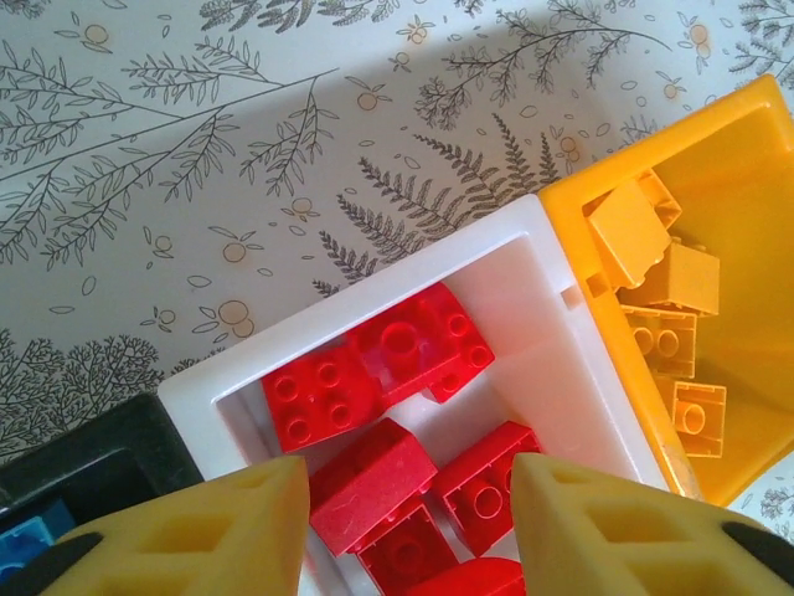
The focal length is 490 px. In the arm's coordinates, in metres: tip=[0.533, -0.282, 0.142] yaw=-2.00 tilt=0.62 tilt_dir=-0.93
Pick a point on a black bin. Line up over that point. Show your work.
Black bin: pixel (99, 453)
Spot straight below the gripper: (332, 414)
Error right in the picture ≈ -0.063 m
Error up in the picture ≈ 0.001 m
Picture right, in the arm's axes = (cos(yaw), sin(yaw)) = (cos(-2.00), sin(-2.00)) = (-0.416, -0.909)
Picture up, in the arm's axes = (-sin(yaw), cos(yaw)) = (0.909, -0.416)
Move = error right × picture right + error up × picture up = -0.063 × (-0.416, -0.909) + 0.001 × (0.909, -0.416) = (0.027, 0.057) m
Goal = tip + move = (0.533, -0.282) + (0.027, 0.057) = (0.560, -0.225) m
Distance to move = √(0.027² + 0.057²) = 0.063 m
Lined up already (within 0.02 m)? 0.063 ≥ 0.02, so no
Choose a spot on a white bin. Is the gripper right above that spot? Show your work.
White bin: pixel (408, 279)
Spot straight below the gripper: (332, 414)
Error right in the picture ≈ 0.012 m
Error up in the picture ≈ 0.043 m
Picture right, in the arm's axes = (cos(yaw), sin(yaw)) = (cos(-2.00), sin(-2.00)) = (-0.416, -0.909)
Picture up, in the arm's axes = (-sin(yaw), cos(yaw)) = (0.909, -0.416)
Move = error right × picture right + error up × picture up = 0.012 × (-0.416, -0.909) + 0.043 × (0.909, -0.416) = (0.034, -0.029) m
Goal = tip + move = (0.533, -0.282) + (0.034, -0.029) = (0.567, -0.311) m
Distance to move = √(0.034² + (-0.029)²) = 0.045 m
Lined up (within 0.02 m)? 0.045 ≥ 0.02, so no
